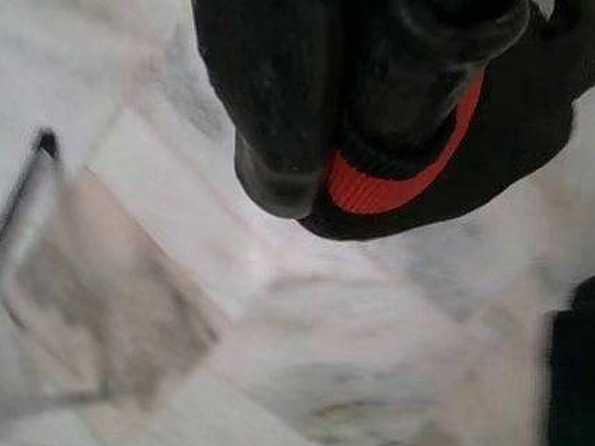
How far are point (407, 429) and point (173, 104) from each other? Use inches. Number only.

22.5

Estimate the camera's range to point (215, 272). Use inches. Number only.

31.0

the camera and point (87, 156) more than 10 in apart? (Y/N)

Y

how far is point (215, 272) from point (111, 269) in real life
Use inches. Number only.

6.2

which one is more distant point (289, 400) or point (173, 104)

point (289, 400)

